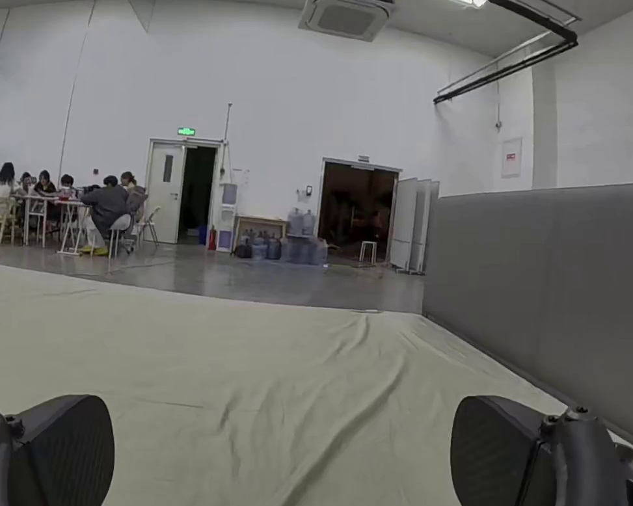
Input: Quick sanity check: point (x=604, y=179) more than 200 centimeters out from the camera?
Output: Yep.
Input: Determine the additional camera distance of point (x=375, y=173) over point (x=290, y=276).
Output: 240 centimeters.
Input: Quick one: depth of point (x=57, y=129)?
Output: 605 centimeters.
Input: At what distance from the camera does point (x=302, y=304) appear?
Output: 388 centimeters.
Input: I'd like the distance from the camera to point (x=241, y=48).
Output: 665 centimeters.
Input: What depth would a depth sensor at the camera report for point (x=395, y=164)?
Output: 752 centimeters.
